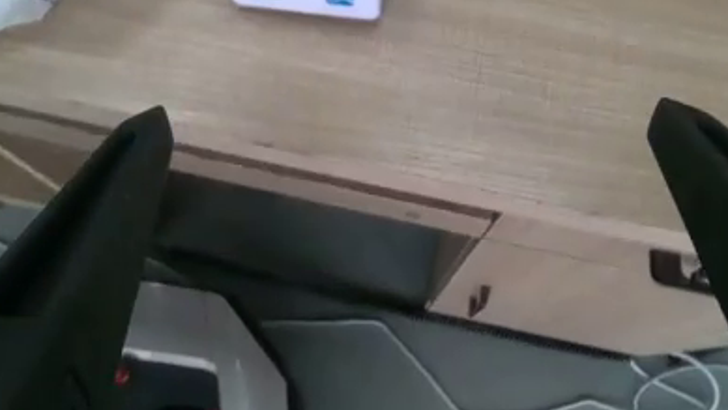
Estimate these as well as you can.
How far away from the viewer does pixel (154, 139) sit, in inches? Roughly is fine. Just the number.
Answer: 4
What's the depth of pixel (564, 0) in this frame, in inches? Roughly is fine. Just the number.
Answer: 16
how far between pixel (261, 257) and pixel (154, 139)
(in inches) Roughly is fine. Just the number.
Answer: 37
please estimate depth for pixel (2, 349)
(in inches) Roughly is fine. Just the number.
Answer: 3
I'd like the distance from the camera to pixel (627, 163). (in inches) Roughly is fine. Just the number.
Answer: 14
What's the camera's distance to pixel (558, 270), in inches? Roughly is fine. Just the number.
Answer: 21
